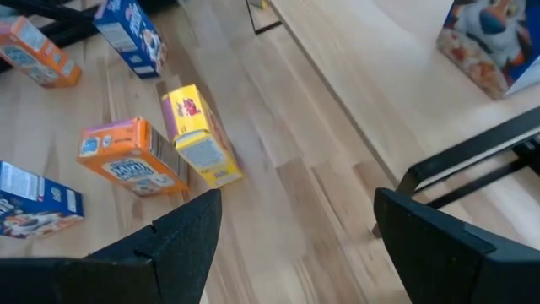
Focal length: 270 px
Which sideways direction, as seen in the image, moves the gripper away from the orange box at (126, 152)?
right
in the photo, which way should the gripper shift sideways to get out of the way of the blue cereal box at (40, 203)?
right
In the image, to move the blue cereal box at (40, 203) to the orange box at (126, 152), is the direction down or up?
up
